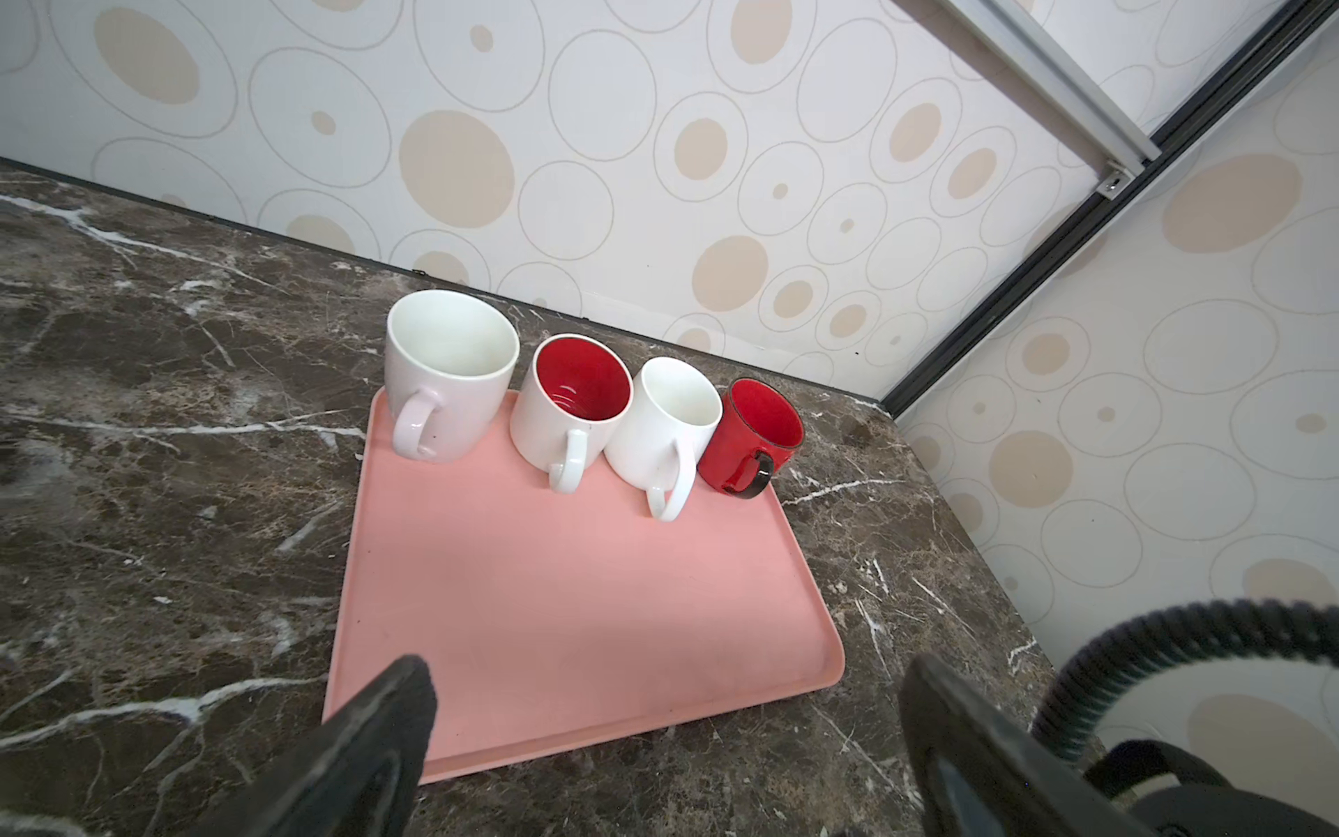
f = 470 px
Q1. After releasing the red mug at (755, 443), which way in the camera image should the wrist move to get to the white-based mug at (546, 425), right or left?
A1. left

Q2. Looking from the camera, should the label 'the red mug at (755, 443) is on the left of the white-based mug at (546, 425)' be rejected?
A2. yes

